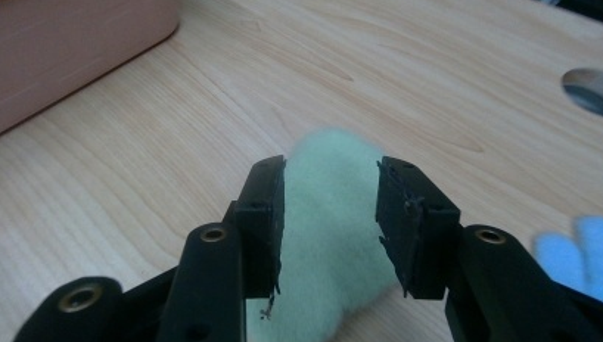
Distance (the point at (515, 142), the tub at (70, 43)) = 291 mm
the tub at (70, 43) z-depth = 201 mm
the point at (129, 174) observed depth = 190 mm
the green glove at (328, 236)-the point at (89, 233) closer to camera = The green glove at (328, 236)
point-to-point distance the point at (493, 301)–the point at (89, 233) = 188 mm
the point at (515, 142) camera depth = 204 mm
